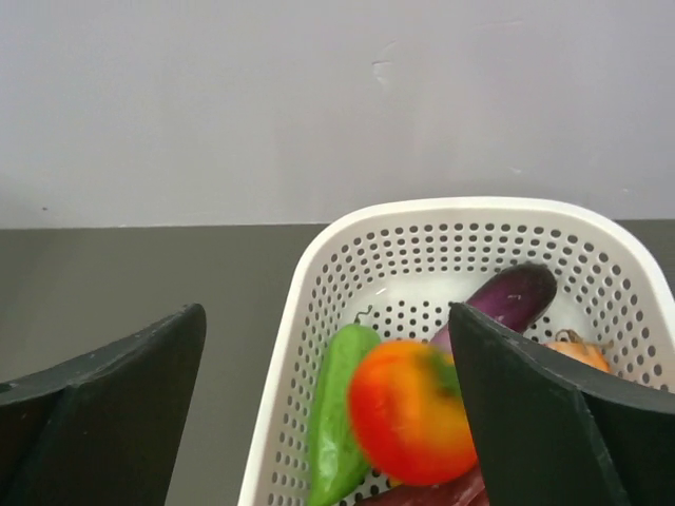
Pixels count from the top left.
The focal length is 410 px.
* **camera range to the spot at pixel (22, 448):** 0.061 m
* **straight-line distance the spot at pixel (550, 312) to the spot at pixel (369, 193):** 0.189 m
* **the spot at pixel (369, 193) vs the spot at pixel (612, 422) closest:** the spot at pixel (612, 422)
* **the spot at pixel (459, 28) camera range:** 0.261 m
